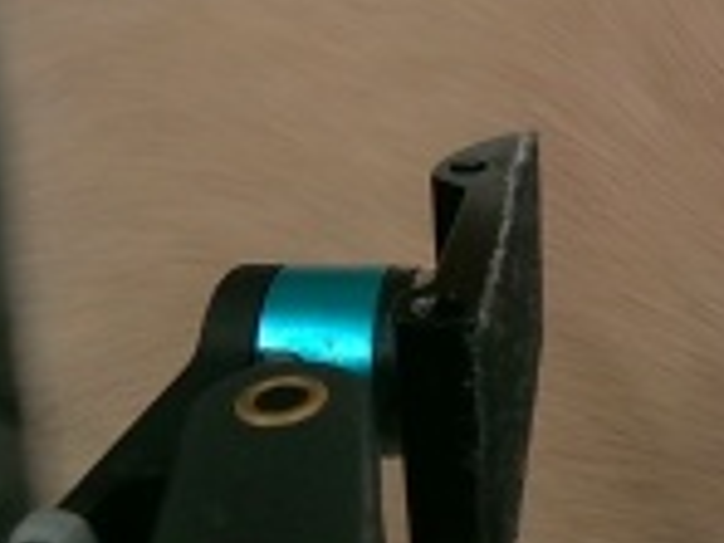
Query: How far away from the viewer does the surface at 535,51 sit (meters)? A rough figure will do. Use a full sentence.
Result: The surface at 535,51 appears at a camera distance of 0.27m.
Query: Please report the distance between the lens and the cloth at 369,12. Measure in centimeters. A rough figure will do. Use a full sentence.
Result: Along the camera's viewing axis, the cloth at 369,12 is 29cm out.
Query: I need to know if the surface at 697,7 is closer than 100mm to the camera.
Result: nope
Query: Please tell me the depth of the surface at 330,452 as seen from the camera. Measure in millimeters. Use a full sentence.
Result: In this image, the depth of the surface at 330,452 is roughly 67mm.
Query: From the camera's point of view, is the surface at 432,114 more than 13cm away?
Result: yep
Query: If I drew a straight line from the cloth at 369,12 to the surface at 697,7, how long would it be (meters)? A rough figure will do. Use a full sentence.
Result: Measured point to point, the cloth at 369,12 and the surface at 697,7 are 0.09m apart.
